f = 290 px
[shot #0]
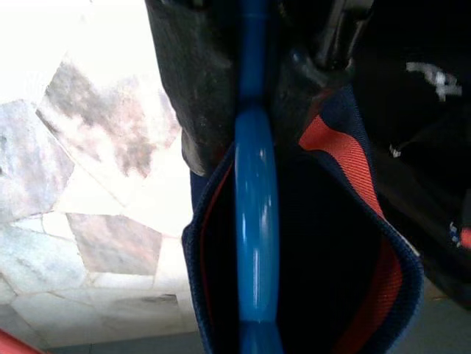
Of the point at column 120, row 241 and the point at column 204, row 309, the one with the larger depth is the point at column 120, row 241.
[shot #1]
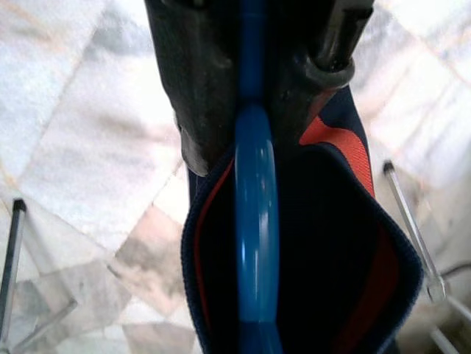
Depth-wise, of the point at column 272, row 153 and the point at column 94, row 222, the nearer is the point at column 272, row 153.
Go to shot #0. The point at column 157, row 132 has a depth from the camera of 78.1 centimeters.
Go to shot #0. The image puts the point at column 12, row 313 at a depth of 108.4 centimeters.
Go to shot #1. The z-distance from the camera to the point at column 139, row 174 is 80.3 centimeters.
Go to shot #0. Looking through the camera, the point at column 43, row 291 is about 104.2 centimeters away.
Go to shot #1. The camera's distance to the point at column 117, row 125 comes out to 72.6 centimeters.
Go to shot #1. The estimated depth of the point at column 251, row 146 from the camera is 6.1 centimeters.
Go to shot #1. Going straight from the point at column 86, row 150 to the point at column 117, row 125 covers 10.6 centimeters.
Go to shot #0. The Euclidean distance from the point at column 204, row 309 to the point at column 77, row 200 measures 92.1 centimeters.
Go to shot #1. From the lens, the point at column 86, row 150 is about 74.3 centimeters away.
